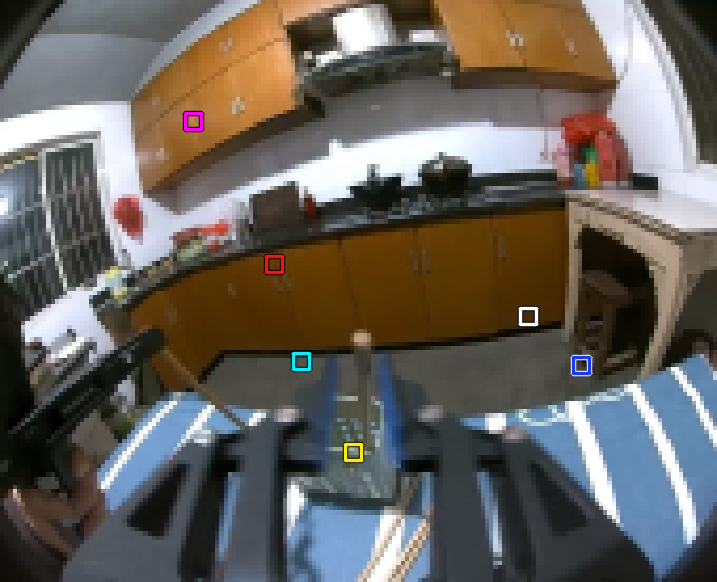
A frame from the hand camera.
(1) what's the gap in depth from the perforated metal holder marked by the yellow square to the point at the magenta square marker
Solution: My estimate is 1.23 meters.
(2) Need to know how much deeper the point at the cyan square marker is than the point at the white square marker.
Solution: 0.40 meters behind.
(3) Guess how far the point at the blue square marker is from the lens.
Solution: About 0.99 meters.
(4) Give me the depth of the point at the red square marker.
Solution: The camera is 1.50 meters from the point at the red square marker.
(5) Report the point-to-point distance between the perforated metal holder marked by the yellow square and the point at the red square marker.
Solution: Best guess: 1.41 meters.
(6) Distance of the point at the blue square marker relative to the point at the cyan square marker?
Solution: Around 1.63 meters, point to point.
